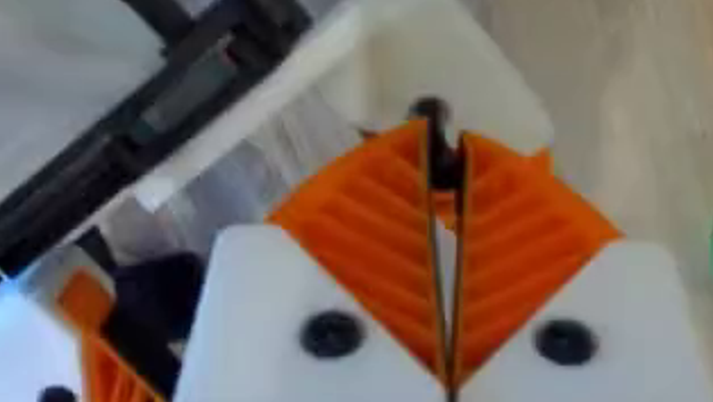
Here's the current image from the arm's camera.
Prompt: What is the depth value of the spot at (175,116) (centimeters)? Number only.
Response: 19.0

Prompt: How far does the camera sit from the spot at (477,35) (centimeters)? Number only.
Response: 19.8

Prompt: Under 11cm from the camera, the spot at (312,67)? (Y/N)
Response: N

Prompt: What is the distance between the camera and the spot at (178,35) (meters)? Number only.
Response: 0.194

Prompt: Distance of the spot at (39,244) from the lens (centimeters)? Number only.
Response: 21.8

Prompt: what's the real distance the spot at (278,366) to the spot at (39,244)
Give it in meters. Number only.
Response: 0.106

